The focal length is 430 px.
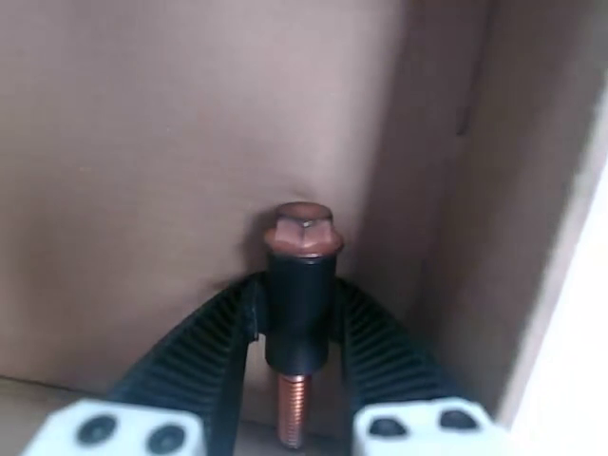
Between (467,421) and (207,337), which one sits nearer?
(467,421)

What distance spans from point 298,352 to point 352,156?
0.058 meters

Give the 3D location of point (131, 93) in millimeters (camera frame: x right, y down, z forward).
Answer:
(-49, -36, 115)

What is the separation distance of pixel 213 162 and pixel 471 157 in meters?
0.069

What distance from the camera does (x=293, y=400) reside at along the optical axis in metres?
0.130

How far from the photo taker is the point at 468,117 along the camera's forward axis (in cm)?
11.2

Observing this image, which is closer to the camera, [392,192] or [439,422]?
[439,422]

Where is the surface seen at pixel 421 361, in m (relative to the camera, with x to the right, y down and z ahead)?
(0.024, 0.029, 0.095)

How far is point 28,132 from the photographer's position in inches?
4.67

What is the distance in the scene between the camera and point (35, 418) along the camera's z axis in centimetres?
13.8

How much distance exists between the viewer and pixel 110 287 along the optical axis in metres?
0.132

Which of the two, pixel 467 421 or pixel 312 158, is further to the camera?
pixel 312 158

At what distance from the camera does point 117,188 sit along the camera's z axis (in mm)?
123

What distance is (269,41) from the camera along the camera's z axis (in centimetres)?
11.0

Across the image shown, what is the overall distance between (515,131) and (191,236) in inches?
3.49

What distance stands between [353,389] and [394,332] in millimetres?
22

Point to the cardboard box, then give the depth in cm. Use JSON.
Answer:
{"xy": [171, 142], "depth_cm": 11.9}

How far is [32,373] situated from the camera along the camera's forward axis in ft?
0.465
